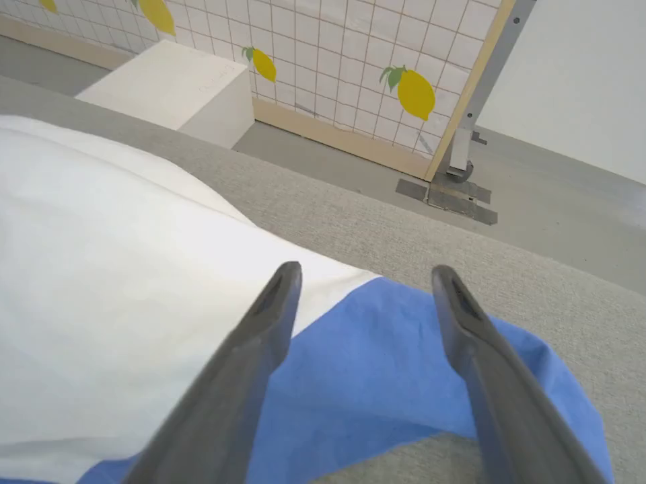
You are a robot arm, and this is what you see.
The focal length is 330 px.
Judging by eye, the lemon-patterned tiled panel @ (x=354, y=61) is 0.639 meters from the camera.
In this image, the depth of the white box @ (x=172, y=88) is roughly 0.681 meters.
Comparing point (x=630, y=390) with point (x=593, y=91), the nearer to the camera is point (x=630, y=390).
